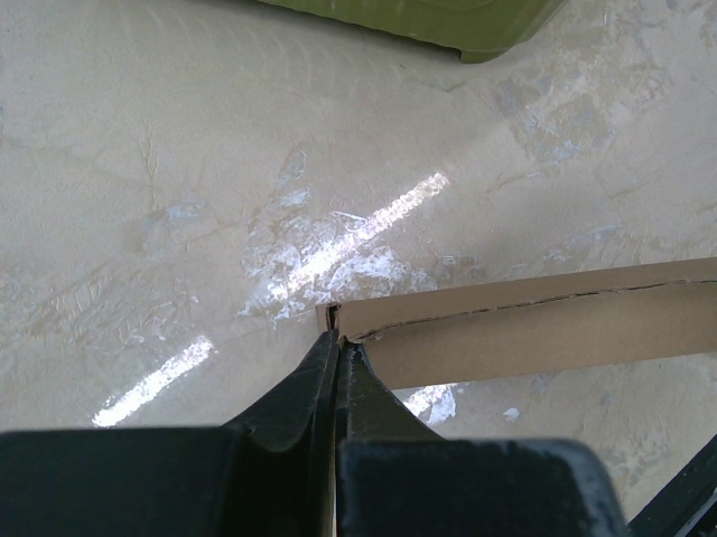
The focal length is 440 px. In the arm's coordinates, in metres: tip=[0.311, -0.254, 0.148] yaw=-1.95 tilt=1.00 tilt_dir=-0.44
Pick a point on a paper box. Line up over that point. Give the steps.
Paper box: pixel (538, 330)
Where the gripper would land: (330, 343)
Gap right in the image ≈ 0.073 m
Gap up in the image ≈ 0.004 m
Image right, in the arm's axes = (cos(yaw), sin(yaw)) = (cos(-1.95), sin(-1.95)) = (-0.370, -0.929)
Image up, in the arm's axes = (-sin(yaw), cos(yaw)) = (0.929, -0.370)
Move = gap right × image right + gap up × image up = 0.073 × (-0.370, -0.929) + 0.004 × (0.929, -0.370) = (-0.023, -0.069) m
New position = tip + move = (0.311, -0.254) + (-0.023, -0.069) = (0.288, -0.323) m
Distance to move = √((-0.023)² + (-0.069)²) = 0.073 m
Lined up before moving (within 0.02 m)? 0.073 ≥ 0.02, so no
